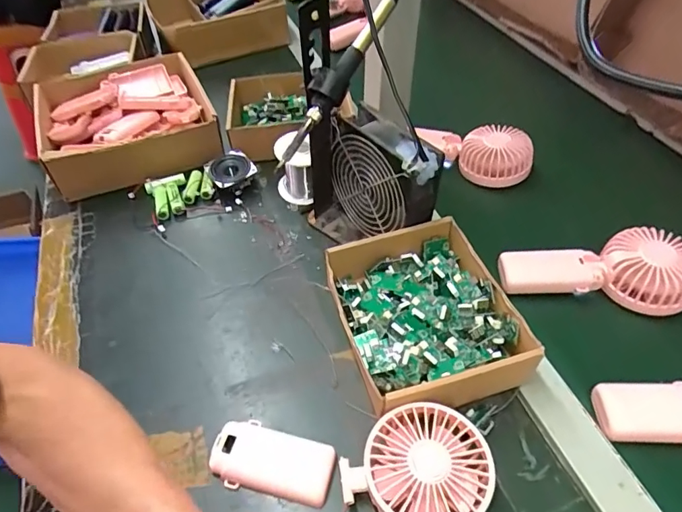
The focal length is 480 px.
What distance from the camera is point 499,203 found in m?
0.696

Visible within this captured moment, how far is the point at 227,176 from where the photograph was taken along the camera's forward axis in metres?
0.573

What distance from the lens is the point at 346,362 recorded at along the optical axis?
43.6 centimetres

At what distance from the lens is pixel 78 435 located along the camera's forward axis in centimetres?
29.7

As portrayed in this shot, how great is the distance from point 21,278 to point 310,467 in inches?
38.22

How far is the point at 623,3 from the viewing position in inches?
27.50

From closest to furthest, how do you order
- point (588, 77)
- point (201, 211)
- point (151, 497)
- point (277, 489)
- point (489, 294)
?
point (151, 497) < point (277, 489) < point (489, 294) < point (201, 211) < point (588, 77)

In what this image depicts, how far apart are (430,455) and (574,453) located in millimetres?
128

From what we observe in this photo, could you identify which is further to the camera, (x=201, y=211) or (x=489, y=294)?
(x=201, y=211)

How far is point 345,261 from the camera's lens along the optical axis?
468 mm

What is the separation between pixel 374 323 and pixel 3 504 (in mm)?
985

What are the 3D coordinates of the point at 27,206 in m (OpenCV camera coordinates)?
(-0.815, -0.129, 1.227)

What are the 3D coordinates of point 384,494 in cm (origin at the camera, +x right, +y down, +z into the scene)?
(2.9, 16.2, 32.6)

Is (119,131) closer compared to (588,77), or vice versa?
(119,131)

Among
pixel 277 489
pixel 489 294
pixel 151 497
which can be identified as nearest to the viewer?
pixel 151 497

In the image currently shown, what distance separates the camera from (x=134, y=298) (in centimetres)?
49.7

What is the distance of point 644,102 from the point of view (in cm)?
65.0

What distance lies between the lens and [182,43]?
836mm

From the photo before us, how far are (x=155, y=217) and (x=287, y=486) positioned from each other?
34.0 cm

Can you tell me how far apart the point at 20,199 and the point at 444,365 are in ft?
4.170

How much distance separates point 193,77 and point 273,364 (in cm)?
46.7

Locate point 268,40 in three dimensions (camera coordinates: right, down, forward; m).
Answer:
(-0.132, -0.394, 0.872)

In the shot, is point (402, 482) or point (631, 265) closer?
point (402, 482)
